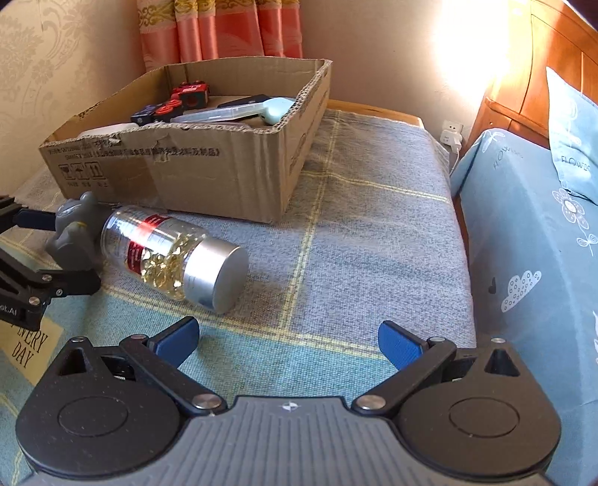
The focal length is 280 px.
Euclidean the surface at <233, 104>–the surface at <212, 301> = 268 millimeters
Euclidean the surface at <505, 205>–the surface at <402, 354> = 672 millimeters
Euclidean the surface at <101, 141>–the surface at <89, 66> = 385 millimeters
